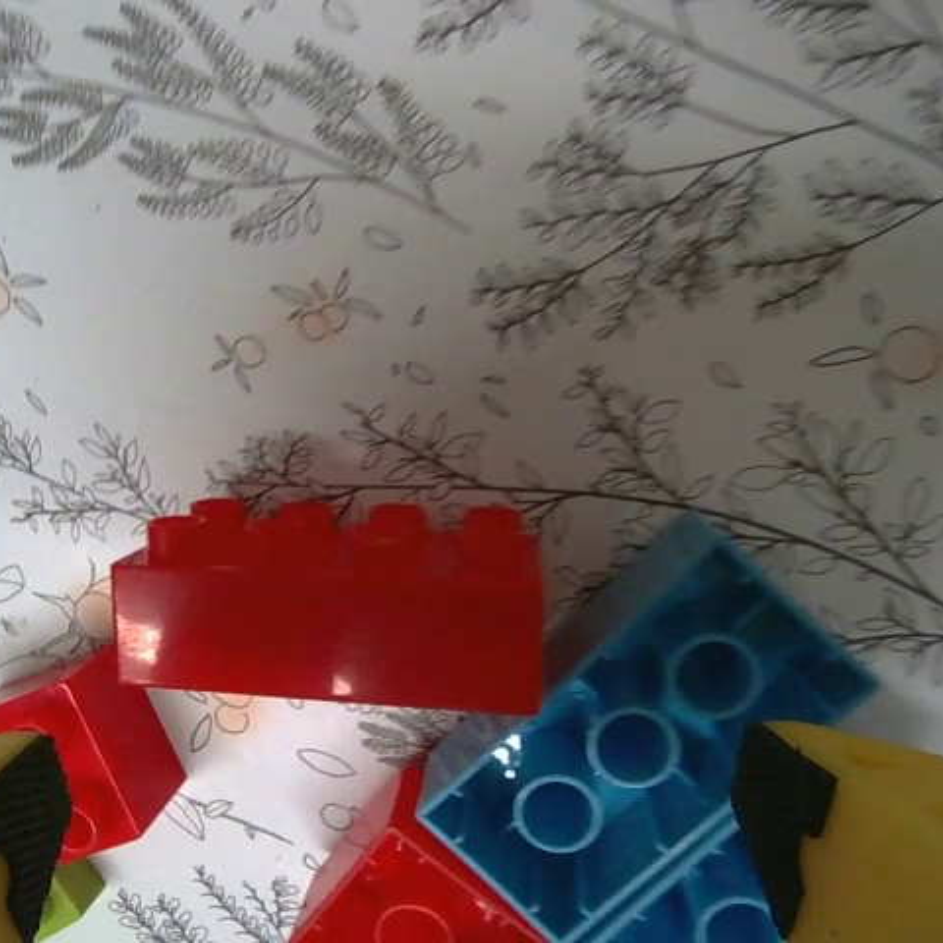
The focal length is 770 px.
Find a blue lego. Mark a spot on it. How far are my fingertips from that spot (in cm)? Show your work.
Where the fingertips would meet: pixel (400, 763), depth ≈ 9.3 cm
Blue lego: pixel (592, 800), depth ≈ 11.6 cm
Forward = object depth - fingertip depth = 11.6 - 9.3 = 2.3 cm
Right of the fingertips ≈ 2.9 cm
Down from the fingertips ≈ 1.4 cm
Distance = √(forward² + right² + down²) = √(2.3² + 2.9² + 1.4²) = 4.0 cm
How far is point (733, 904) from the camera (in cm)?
12.0
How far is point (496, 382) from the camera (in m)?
0.131
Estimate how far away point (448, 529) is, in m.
0.135
